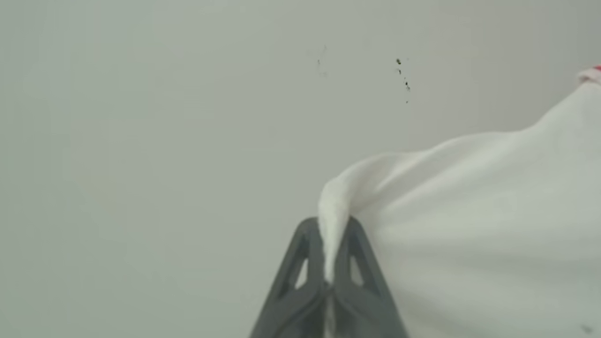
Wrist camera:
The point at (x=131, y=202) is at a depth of 50 centimeters.
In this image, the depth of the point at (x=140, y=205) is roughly 50 centimeters.
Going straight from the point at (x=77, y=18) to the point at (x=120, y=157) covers 15 centimeters.
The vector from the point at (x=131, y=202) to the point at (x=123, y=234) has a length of 4 centimeters.
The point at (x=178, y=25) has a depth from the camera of 48 centimeters.
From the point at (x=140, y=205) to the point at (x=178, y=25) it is 20 centimeters.
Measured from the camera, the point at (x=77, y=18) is 49 centimeters away.
